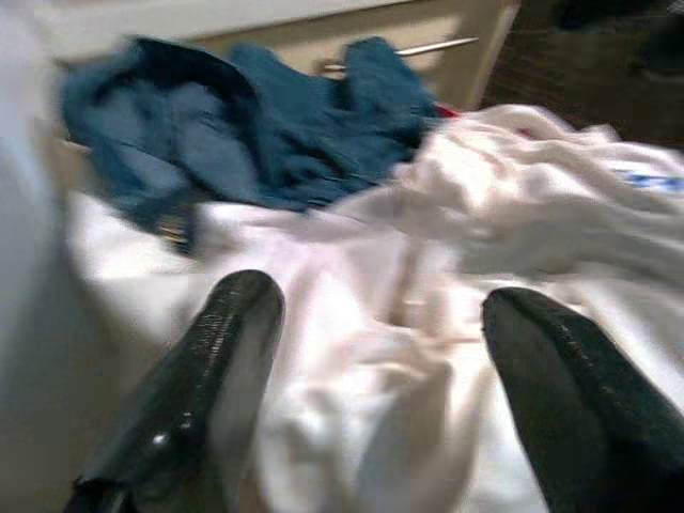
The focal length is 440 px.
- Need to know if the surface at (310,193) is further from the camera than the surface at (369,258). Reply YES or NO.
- YES
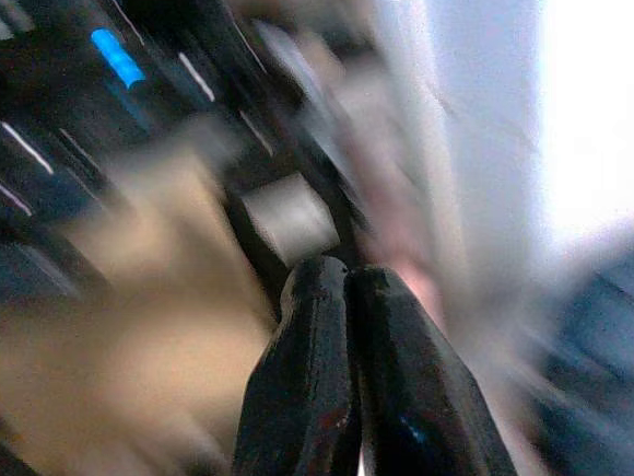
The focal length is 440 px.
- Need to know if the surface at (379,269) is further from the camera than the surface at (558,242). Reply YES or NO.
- NO
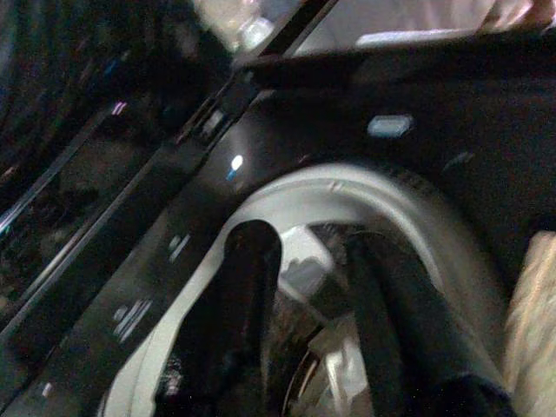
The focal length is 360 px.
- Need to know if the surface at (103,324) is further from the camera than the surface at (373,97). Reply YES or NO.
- YES
